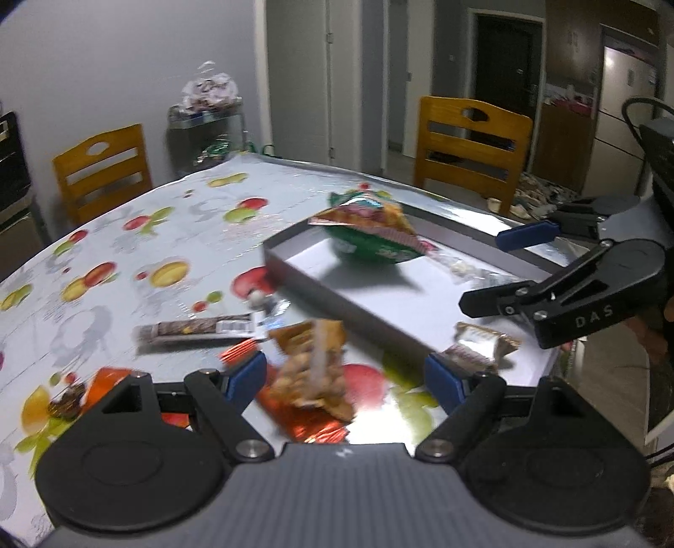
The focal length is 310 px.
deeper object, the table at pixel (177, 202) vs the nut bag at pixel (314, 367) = The table.
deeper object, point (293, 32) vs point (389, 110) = Point (389, 110).
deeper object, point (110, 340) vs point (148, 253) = Point (148, 253).
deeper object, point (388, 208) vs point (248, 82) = Point (248, 82).
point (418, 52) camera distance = 2618 millimetres.
